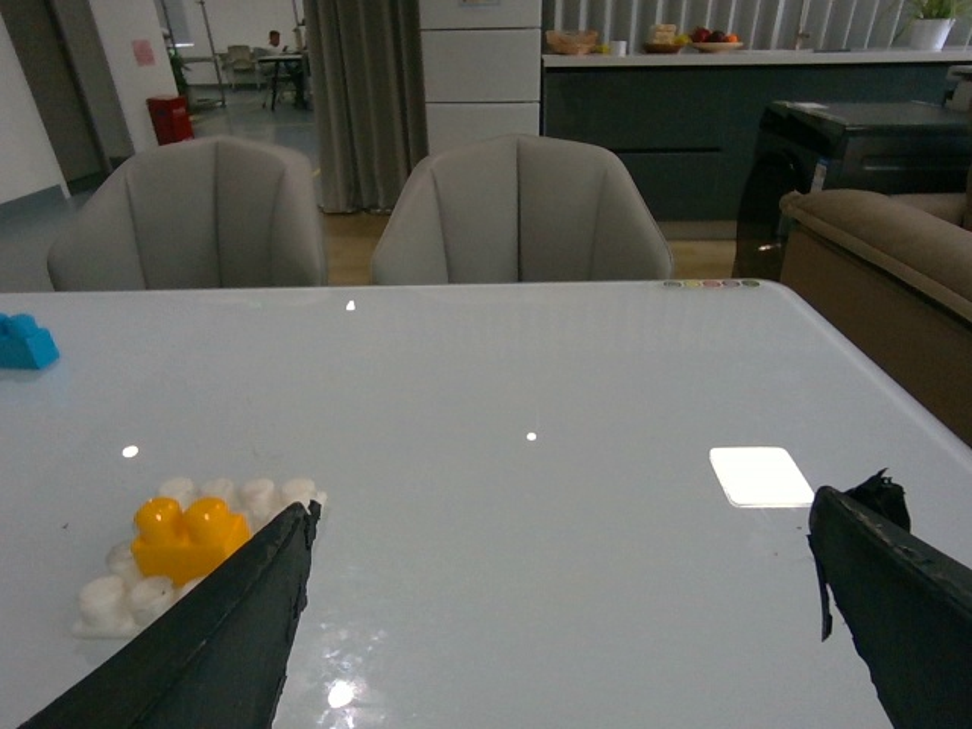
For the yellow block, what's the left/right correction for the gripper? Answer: 7.8 inches left.
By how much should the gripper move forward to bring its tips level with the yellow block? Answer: 7.8 inches.
